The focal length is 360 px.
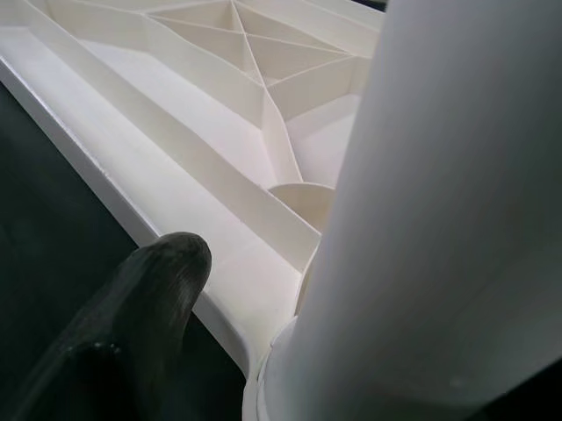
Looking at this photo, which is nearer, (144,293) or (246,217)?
(144,293)

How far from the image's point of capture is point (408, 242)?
0.203 feet

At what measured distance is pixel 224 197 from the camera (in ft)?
0.520

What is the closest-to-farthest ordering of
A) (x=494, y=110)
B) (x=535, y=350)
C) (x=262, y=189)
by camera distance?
(x=494, y=110) < (x=535, y=350) < (x=262, y=189)

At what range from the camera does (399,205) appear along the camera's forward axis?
6.1 centimetres

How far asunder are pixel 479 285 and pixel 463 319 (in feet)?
0.041

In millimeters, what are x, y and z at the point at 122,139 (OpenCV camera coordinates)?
(-79, -34, 178)

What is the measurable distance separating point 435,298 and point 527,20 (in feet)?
0.149

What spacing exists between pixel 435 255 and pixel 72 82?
8.73 inches

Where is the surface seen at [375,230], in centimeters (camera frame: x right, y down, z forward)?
(1.8, 0.4, 6.6)

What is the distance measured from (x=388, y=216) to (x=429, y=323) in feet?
0.082

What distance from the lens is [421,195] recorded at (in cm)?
5.8

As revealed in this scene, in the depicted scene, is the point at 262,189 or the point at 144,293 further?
the point at 262,189

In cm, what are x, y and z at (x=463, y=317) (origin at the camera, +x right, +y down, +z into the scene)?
(3.6, 2.2, 7.0)

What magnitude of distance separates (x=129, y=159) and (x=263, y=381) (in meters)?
0.125

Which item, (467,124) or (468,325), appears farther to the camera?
(468,325)

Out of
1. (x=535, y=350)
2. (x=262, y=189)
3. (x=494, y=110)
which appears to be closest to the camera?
(x=494, y=110)

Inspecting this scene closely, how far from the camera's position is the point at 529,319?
65 mm

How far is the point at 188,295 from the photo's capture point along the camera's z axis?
0.078 metres

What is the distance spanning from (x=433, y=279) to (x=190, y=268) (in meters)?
0.051

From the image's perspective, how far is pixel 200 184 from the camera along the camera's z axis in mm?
165

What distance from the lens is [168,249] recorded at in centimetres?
8.3

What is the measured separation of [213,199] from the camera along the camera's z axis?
0.159 meters
